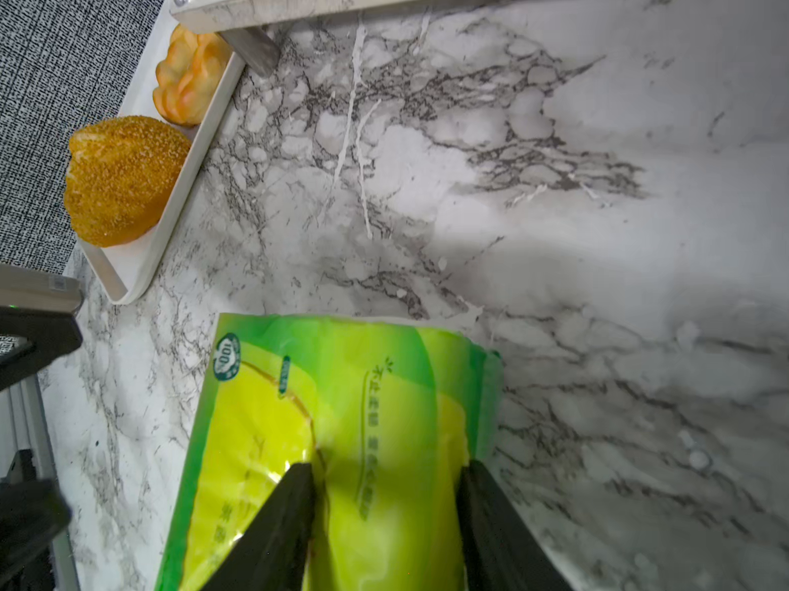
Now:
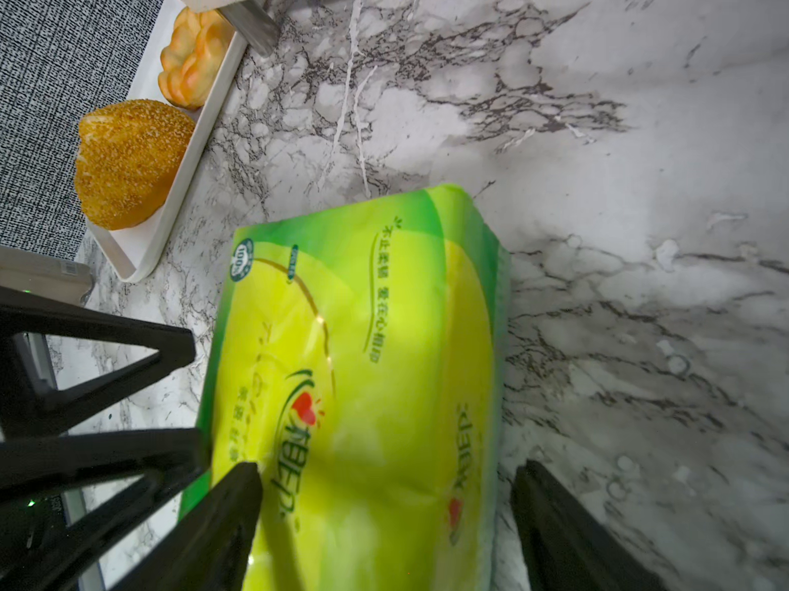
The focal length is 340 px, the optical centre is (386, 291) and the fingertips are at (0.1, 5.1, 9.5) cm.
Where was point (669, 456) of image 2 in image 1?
[690, 559]
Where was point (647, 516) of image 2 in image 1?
out of view
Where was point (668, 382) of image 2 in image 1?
[690, 477]
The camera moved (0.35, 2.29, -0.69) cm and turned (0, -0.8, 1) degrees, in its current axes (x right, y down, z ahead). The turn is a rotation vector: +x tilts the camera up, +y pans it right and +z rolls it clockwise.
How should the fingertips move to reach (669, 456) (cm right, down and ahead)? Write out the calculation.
In image 1: (690, 559)
Lens distortion: small
With the camera's turn undone = (690, 559) rotated by (0, 0.8, -1) degrees = (703, 557)
Shift in y = 557 − 456 = 101 px
Pixels from centre = 557 − 291 = 266 px
Depth = (focal length × move down − pixels from centre × move ahead) / shift = (340 × 2.29 − 266 × (-0.69)) / 101 = (778.6 − (-183.54)) / 101 = 962.14 / 101 = 9.5 cm
Right of the camera ≈ 8.0 cm
Down from the camera ≈ 4.3 cm
From the fingertips = (right, down, depth) − fingertips = (8.0, 4.3, 9.5) − (0.1, 5.1, 9.5) = (7.9, -0.8, 0.0) cm
Between the fingers? no
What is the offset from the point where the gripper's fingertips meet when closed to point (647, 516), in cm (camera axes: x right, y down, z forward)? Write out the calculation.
In image 1: out of view, so can't triangulate
Estimated depth ≈ 10.1 cm
Right of the camera ≈ 7.8 cm
Down from the camera ≈ 6.2 cm
From the fingertips = (right, down, depth) − fingertips = (7.8, 6.2, 10.1) − (0.1, 5.1, 9.5) = (7.7, 1.1, 0.6) cm
Between the fingers? no
